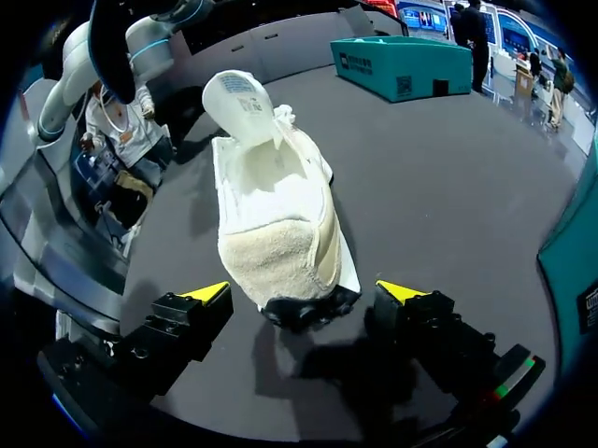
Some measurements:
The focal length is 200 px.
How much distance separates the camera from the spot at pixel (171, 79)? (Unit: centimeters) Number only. 165.5
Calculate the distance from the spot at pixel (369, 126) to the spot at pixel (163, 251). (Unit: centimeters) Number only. 41.4
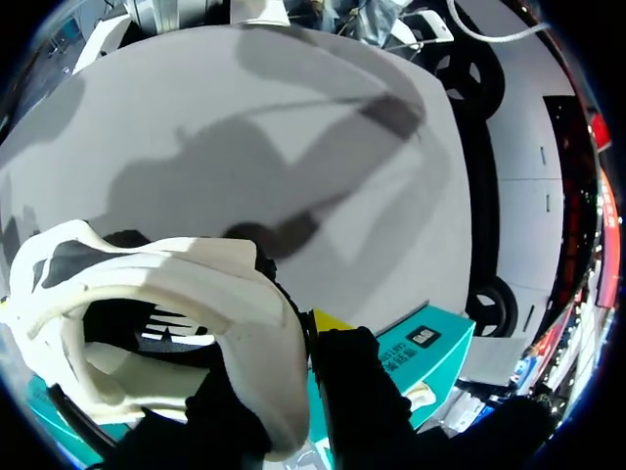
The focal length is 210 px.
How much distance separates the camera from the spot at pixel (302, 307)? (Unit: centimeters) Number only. 28.9
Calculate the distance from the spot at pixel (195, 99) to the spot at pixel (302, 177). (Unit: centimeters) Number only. 19.2
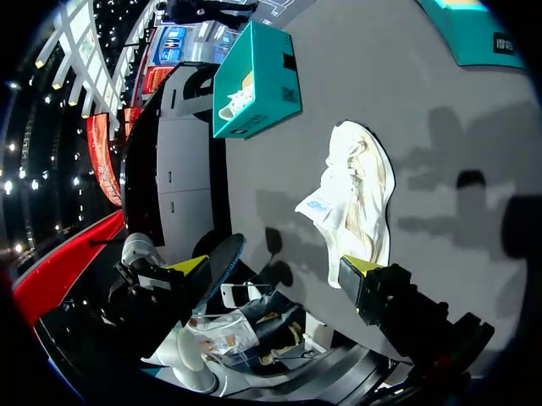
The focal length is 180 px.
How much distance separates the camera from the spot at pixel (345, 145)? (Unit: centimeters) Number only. 26.8
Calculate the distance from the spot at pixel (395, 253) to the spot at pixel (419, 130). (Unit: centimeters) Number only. 22.1
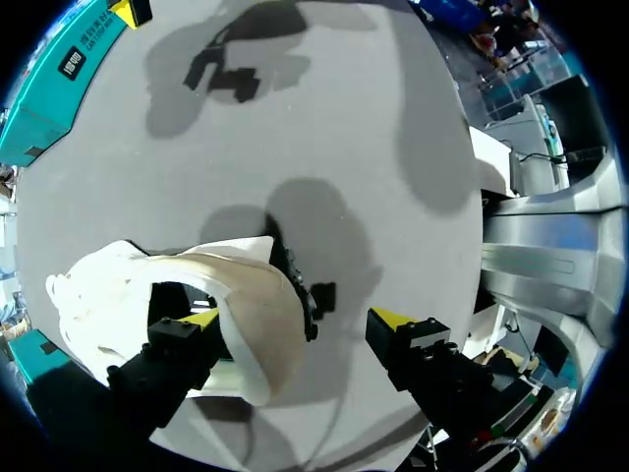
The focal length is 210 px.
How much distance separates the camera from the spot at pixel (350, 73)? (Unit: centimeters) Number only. 17.8
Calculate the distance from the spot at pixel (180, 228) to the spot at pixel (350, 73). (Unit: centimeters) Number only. 24.0
